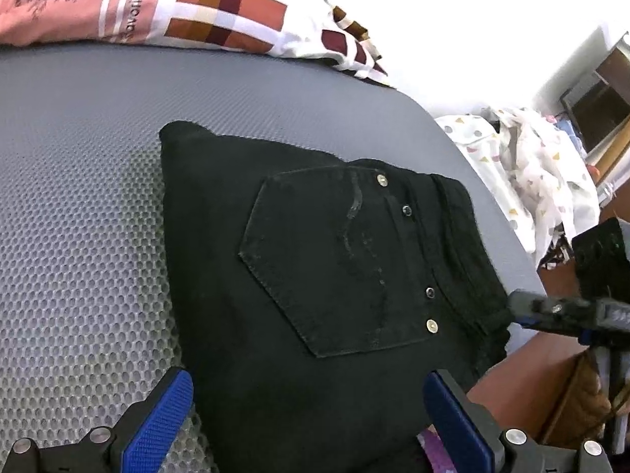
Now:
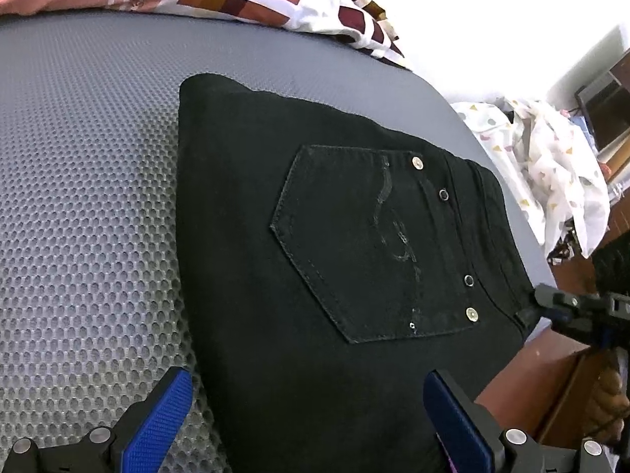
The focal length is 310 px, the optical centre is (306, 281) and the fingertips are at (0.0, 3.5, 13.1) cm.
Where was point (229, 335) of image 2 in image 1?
[212, 351]
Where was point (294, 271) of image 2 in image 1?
[264, 292]
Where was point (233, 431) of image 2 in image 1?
[218, 435]
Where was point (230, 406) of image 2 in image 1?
[213, 413]
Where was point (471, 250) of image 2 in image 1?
[433, 261]
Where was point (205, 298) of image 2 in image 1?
[188, 320]
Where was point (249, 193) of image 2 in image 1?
[219, 224]
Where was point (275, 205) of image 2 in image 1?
[242, 234]
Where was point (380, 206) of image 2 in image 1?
[350, 223]
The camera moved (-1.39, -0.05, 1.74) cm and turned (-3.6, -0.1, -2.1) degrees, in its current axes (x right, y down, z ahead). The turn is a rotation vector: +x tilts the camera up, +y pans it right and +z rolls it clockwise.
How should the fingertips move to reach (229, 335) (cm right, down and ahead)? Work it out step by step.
Match in image 1: (212, 351)
Lens distortion: too large to triangulate
Estimated depth ≈ 12.0 cm
Right of the camera ≈ -3.1 cm
Down from the camera ≈ 2.2 cm
From the fingertips = (right, down, depth) - fingertips = (-3.1, 2.2, 12.0) - (0.0, 3.5, 13.1) = (-3.1, -1.3, -1.1) cm
If I closed now, would that point be between the fingertips? maybe
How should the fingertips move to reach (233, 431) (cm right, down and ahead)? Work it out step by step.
Match in image 1: (218, 435)
Lens distortion: too large to triangulate
Estimated depth ≈ 11.4 cm
Right of the camera ≈ -3.0 cm
Down from the camera ≈ 6.1 cm
From the fingertips = (right, down, depth) - fingertips = (-3.0, 6.1, 11.4) - (0.0, 3.5, 13.1) = (-3.0, 2.6, -1.7) cm
If I closed now, would that point be between the fingertips? no
